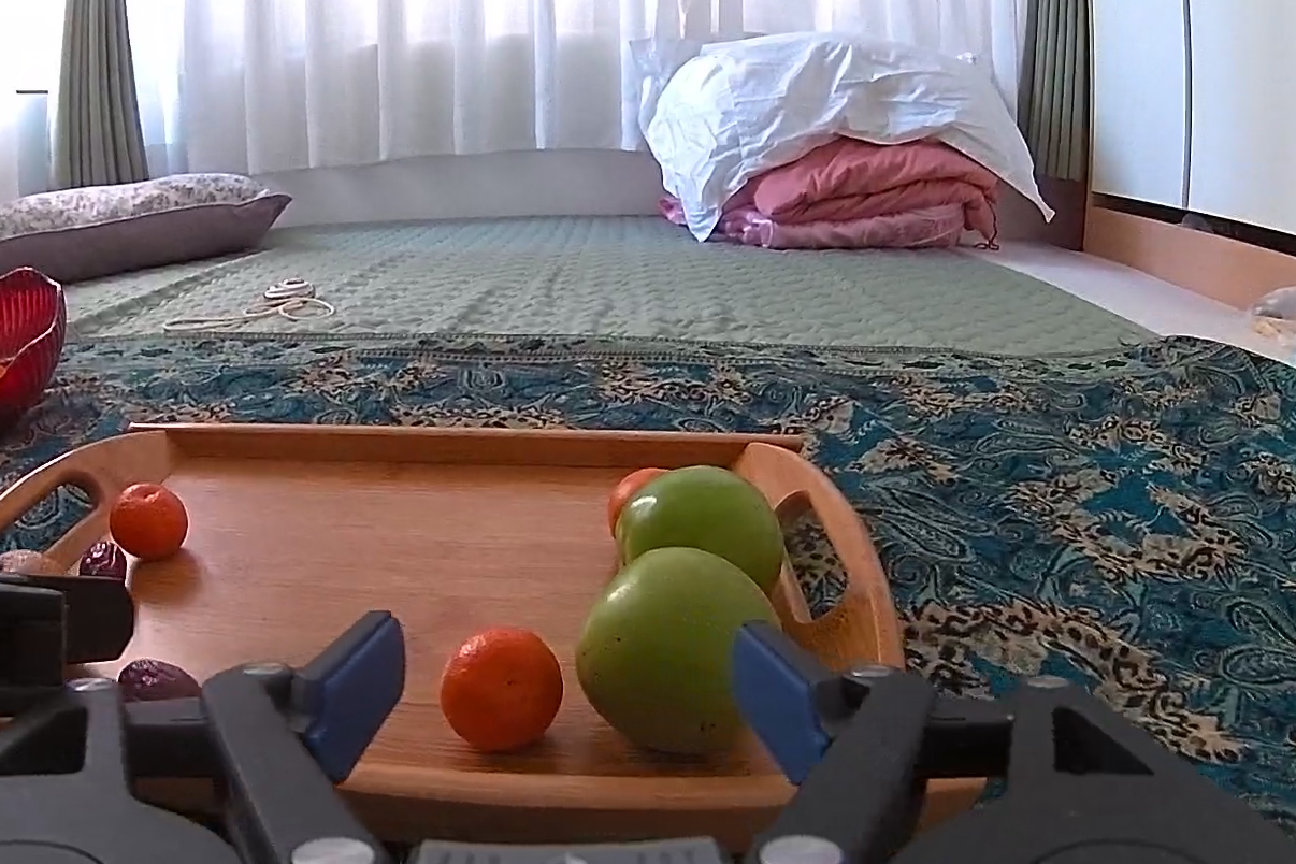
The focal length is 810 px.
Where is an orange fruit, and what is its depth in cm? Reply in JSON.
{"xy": [500, 692], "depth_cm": 21.5}
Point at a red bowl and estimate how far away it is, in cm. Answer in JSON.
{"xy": [16, 314], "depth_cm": 57.9}
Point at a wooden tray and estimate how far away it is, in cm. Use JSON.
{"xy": [458, 532], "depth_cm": 35.1}
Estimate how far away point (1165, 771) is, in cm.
6.0
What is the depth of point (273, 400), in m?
0.54
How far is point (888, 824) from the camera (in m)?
0.06
